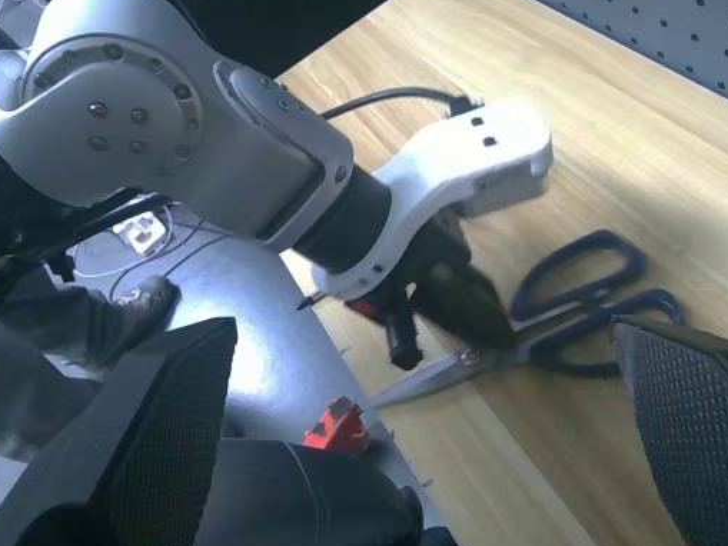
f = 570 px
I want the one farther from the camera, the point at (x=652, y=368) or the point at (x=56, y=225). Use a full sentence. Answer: Between the point at (x=56, y=225) and the point at (x=652, y=368), the one that lies farther from the camera is the point at (x=56, y=225).
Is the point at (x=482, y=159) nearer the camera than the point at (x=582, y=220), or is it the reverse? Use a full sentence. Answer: In the depth comparison of the point at (x=482, y=159) and the point at (x=582, y=220), the closer one is the point at (x=482, y=159).
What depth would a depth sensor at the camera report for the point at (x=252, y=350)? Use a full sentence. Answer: The picture puts the point at (x=252, y=350) at a depth of 1198mm.
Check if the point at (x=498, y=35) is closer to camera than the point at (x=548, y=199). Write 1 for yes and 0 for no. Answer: 0
